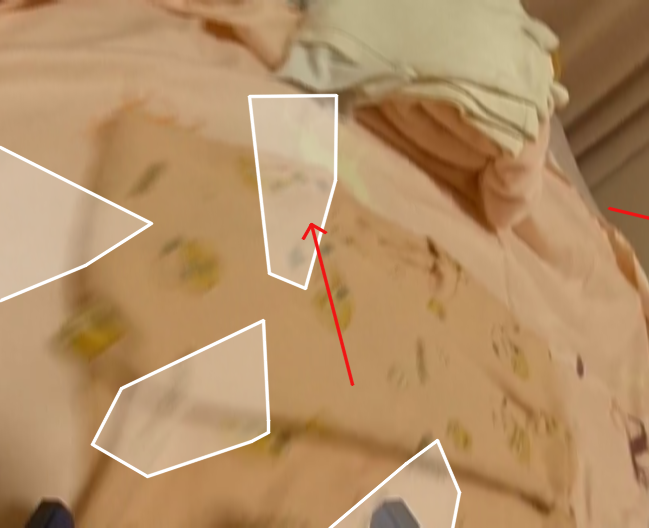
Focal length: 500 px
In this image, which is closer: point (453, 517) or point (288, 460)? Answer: Point (288, 460).
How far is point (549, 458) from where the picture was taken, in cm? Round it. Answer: 33 centimetres.
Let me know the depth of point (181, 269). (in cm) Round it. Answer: 21 centimetres.
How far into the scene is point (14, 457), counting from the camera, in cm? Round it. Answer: 12 centimetres.
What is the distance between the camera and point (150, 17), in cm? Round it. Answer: 35 centimetres.
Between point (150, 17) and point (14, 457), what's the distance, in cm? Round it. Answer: 35 centimetres.
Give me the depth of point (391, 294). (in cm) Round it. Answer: 31 centimetres.
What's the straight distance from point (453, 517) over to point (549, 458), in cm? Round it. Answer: 15 centimetres.
